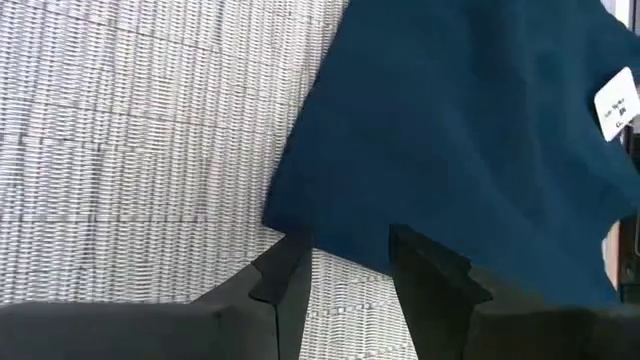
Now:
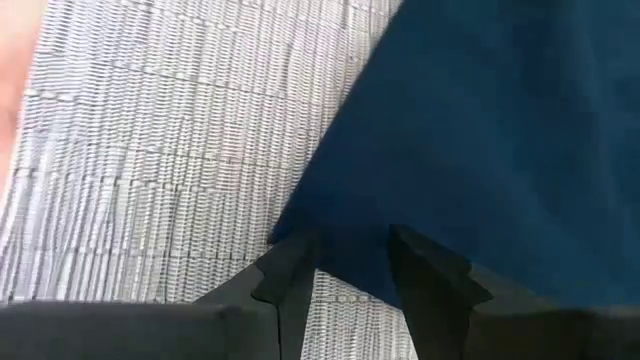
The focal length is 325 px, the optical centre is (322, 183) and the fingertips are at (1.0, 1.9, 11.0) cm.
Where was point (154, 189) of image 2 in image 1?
[71, 148]
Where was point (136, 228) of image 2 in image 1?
[52, 192]
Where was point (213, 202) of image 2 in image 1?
[143, 163]
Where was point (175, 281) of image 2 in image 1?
[104, 247]
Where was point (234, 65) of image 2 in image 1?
[160, 11]
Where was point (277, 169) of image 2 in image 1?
[213, 128]
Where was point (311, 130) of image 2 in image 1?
[249, 88]
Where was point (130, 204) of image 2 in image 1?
[42, 165]
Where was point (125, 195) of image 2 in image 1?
[34, 155]
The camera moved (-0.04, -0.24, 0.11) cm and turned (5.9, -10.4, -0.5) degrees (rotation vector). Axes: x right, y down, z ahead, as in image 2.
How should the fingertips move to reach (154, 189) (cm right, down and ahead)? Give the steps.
Match in image 1: (71, 148)
Lens distortion: small
With the camera's turn undone = (71, 148) rotated by (-5.9, 10.4, 0.5) degrees = (156, 182)
Shift in y = 182 − 189 = -7 px, too small to triangulate
Depth by eye ≈ 10.3 cm
Right of the camera = (x − centre x) × depth ÷ focal length = (154 − 322) × 10.3 ÷ 325 = -5.3 cm
Down from the camera = (y − centre y) × depth ÷ focal length = (189 − 183) × 10.3 ÷ 325 = 0.2 cm
Offset = (right, down, depth) − fingertips = (-5.3, 0.2, 10.3) − (1.0, 1.9, 11.0) = (-6.3, -1.7, -0.7) cm
Between the fingers? no
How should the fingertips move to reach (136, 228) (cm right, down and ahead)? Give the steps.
Match in image 1: (52, 192)
Lens distortion: small
With the camera's turn undone = (52, 192) rotated by (-5.9, 10.4, 0.5) degrees = (138, 221)
Shift in y = 221 − 228 = -7 px, too small to triangulate
Depth by eye ≈ 10.0 cm
Right of the camera = (x − centre x) × depth ÷ focal length = (136 − 322) × 10.0 ÷ 325 = -5.7 cm
Down from the camera = (y − centre y) × depth ÷ focal length = (228 − 183) × 10.0 ÷ 325 = 1.4 cm
Offset = (right, down, depth) − fingertips = (-5.7, 1.4, 10.0) − (1.0, 1.9, 11.0) = (-6.7, -0.5, -1.0) cm
Between the fingers? no
